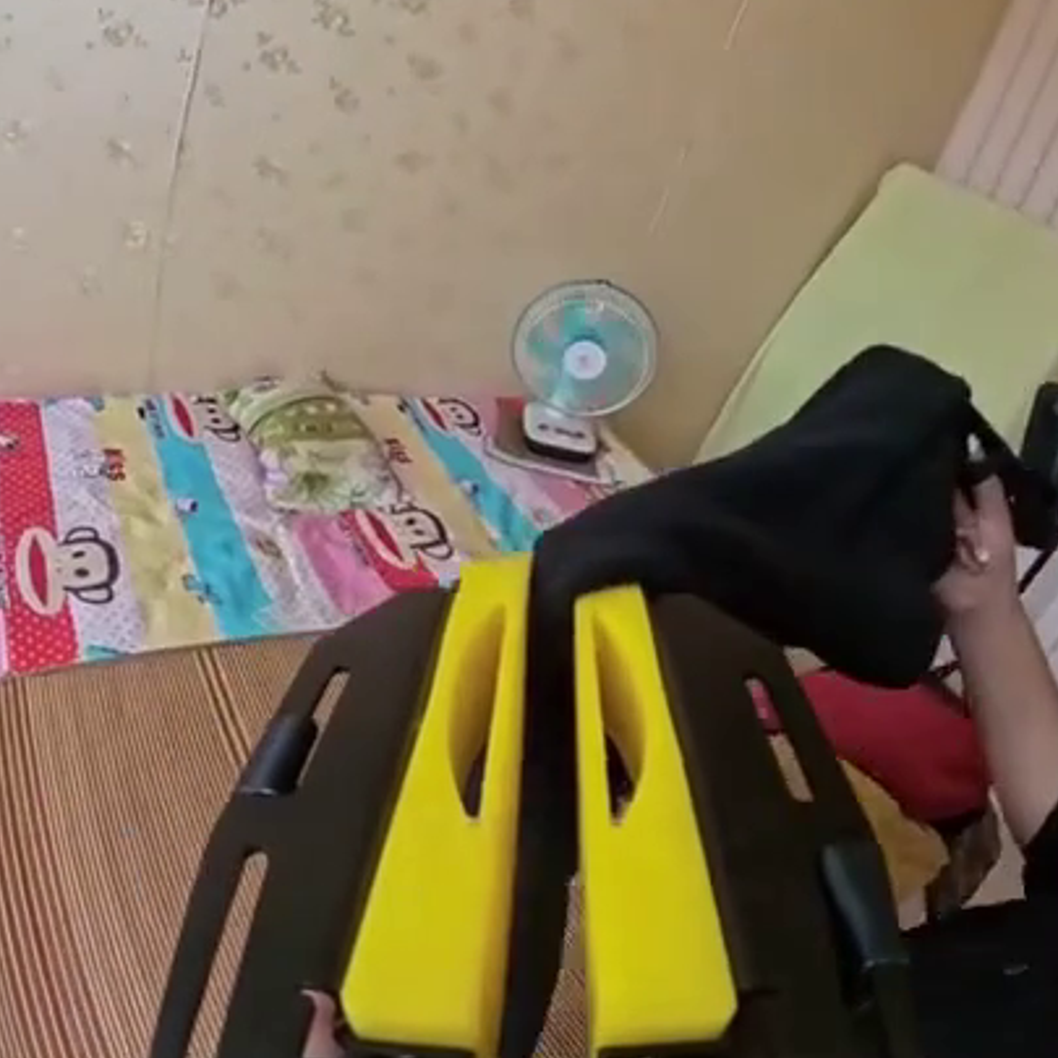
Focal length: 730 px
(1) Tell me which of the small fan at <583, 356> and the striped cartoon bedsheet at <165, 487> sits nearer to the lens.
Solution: The striped cartoon bedsheet.
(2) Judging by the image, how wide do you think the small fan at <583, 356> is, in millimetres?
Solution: 355 mm.
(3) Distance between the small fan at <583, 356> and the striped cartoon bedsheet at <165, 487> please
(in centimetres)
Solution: 107.7 cm.
